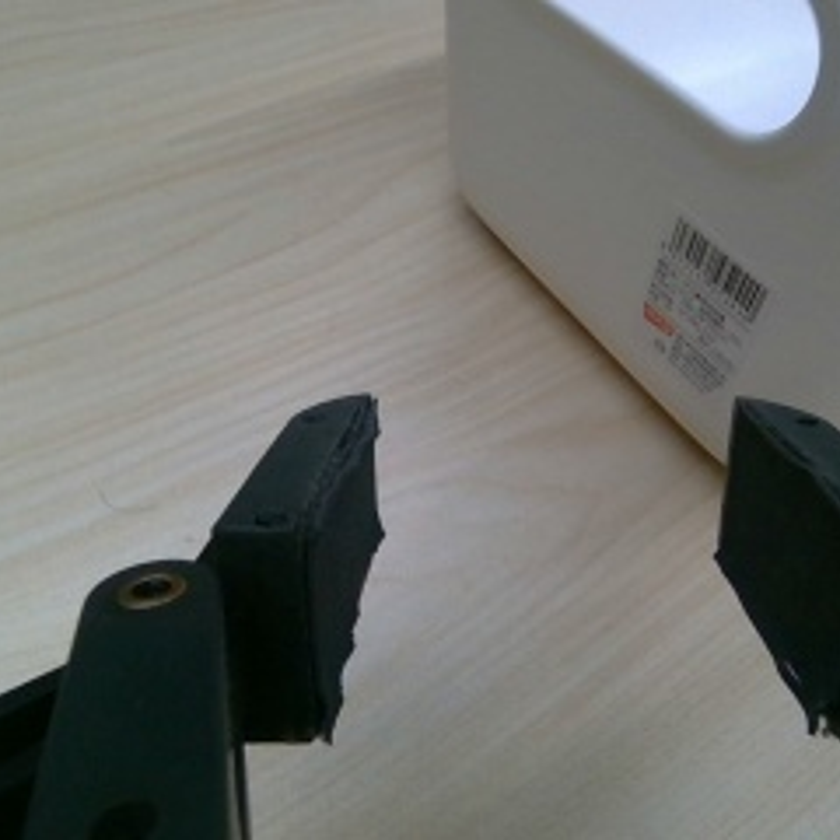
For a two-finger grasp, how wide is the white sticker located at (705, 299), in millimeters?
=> My estimate is 25 mm.
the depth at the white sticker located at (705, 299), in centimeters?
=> That's 15.6 cm.
